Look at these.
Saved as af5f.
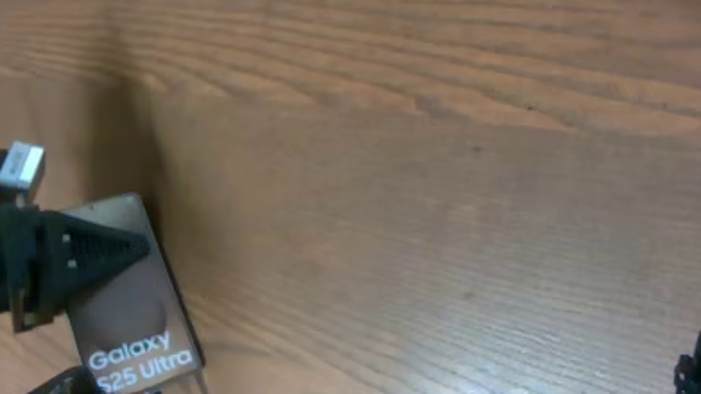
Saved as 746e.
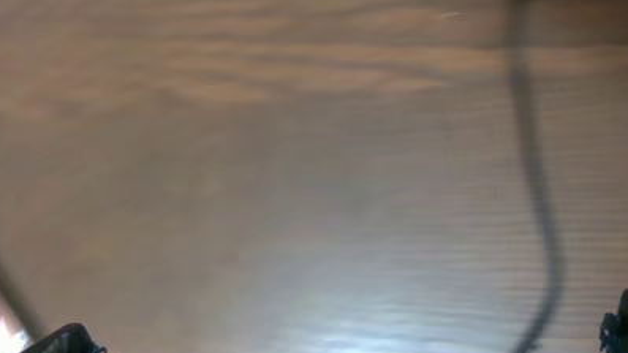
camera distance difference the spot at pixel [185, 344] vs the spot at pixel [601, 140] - 75 millimeters
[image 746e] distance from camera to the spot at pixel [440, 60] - 304 millimeters
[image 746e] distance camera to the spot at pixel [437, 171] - 303 millimeters
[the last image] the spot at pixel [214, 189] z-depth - 347 millimeters
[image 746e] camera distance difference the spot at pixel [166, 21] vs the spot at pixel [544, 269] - 77 millimeters
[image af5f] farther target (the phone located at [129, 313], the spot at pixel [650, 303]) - the phone located at [129, 313]
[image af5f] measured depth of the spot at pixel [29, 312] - 408 millimeters
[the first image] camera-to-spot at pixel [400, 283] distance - 367 millimeters
